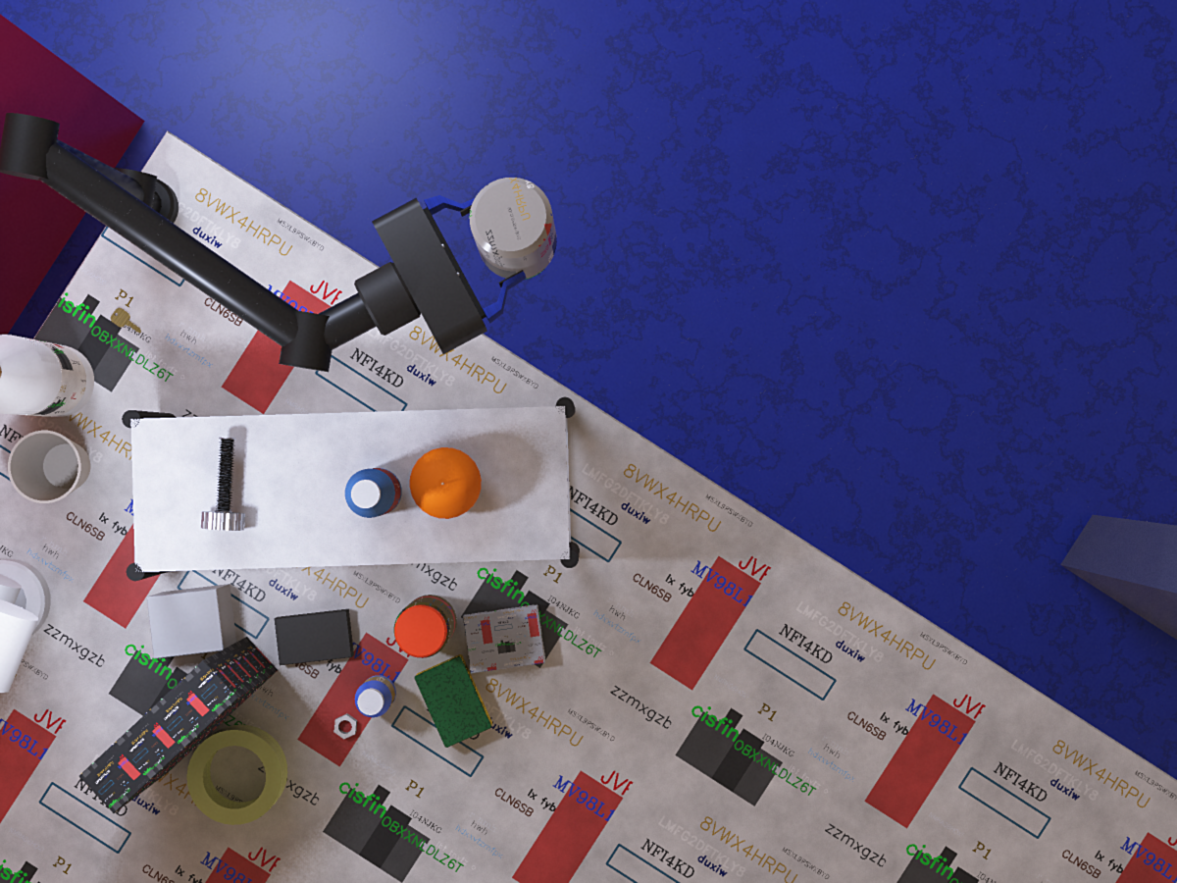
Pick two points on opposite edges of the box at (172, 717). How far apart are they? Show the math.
Real span ≈ 6.3 cm
Edge pixels: (158, 701), (197, 744)
Span in the image = √((197 - 158)² + (744 - 701)²) = 58 px
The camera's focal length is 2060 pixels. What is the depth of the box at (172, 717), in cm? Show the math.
Distance = focal length × real span / span in the image = 2060 × 6.3 / 58 = 223.8 cm
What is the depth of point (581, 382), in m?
3.38
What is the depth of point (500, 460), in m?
2.31
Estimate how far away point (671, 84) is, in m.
3.38
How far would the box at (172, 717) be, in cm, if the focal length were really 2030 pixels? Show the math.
Distance = focal length × real span / span in the image = 2030 × 6.3 / 58 = 220.5 cm
